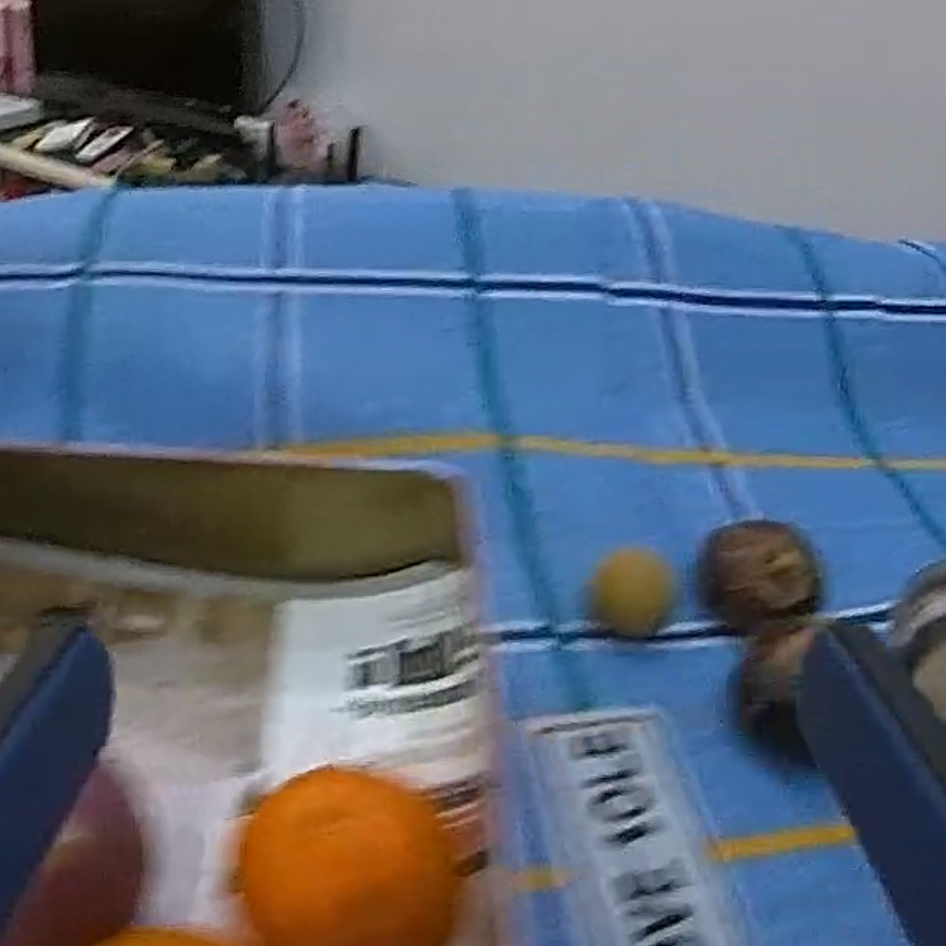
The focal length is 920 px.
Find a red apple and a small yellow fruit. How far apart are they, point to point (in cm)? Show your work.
Red apple: at (87, 871), depth: about 13.8 cm
Small yellow fruit: at (631, 590), depth: about 25.3 cm
Gap in the image plane: about 11.9 cm
Depth gap = 25.3 - 13.8 = 11.5 cm
Straight-line distance = sqrt(gap in the image plane^2 + depth gap^2) = sqrt(11.9^2 + 11.5^2) = 16.5 cm
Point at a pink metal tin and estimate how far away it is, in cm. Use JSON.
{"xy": [461, 538], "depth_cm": 24.1}
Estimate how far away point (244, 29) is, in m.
1.616
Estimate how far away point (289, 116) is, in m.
1.653
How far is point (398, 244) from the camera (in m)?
0.370
